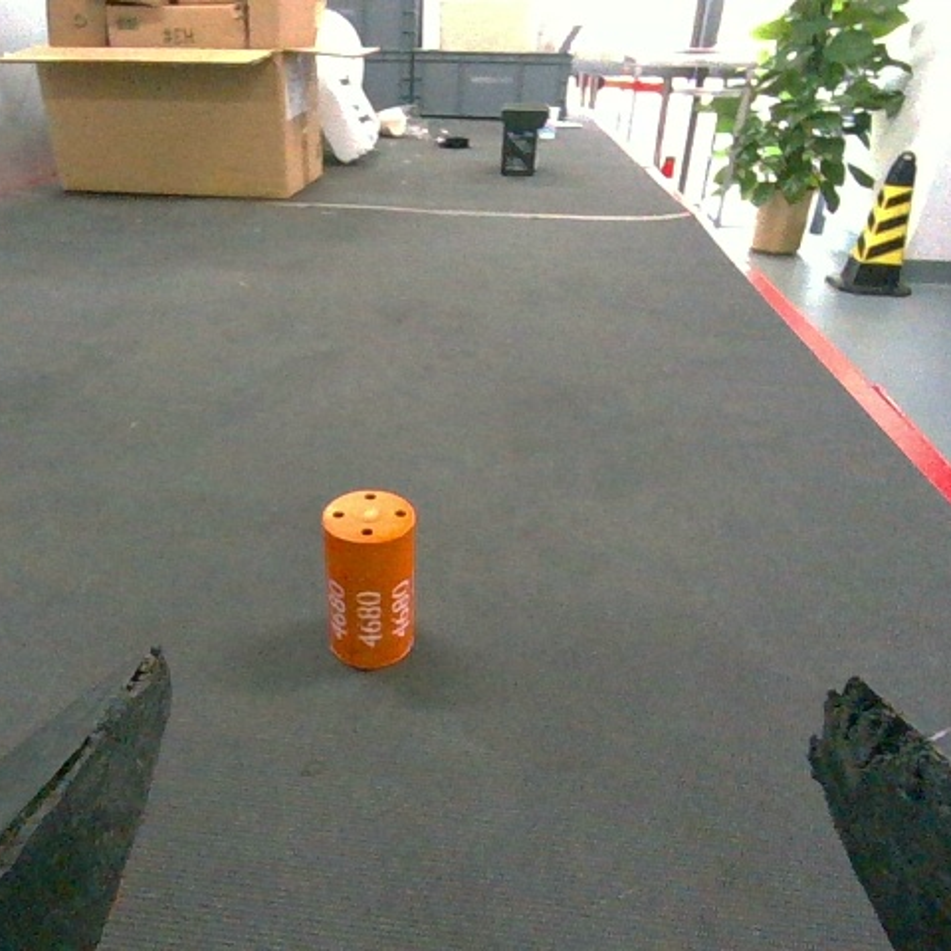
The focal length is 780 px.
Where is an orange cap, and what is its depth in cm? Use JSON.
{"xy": [371, 579], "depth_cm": 37.2}
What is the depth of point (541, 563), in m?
0.48
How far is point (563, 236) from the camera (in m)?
1.23
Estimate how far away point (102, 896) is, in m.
0.08
